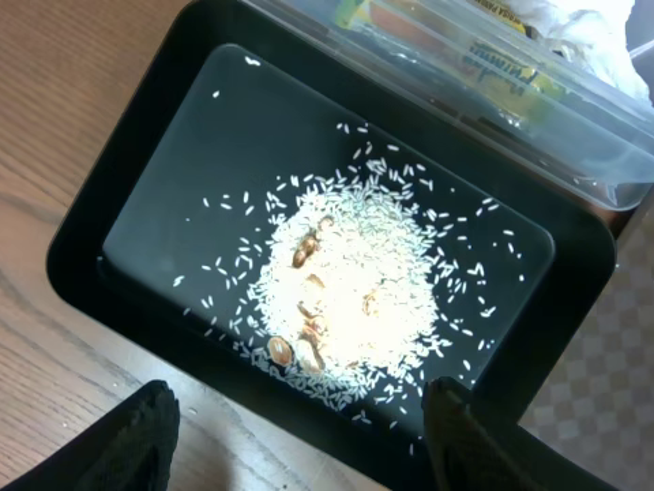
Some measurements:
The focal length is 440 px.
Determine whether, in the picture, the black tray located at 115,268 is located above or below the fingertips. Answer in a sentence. In the picture, the black tray located at 115,268 is above the fingertips.
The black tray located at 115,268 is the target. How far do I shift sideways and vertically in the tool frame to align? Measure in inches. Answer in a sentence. Move the gripper 4.4 inches to the left and 2.4 inches down.
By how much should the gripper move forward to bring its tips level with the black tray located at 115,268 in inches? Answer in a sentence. In the pointing direction, the distance still to close between the jaws and the black tray located at 115,268 is 6.8 inches.
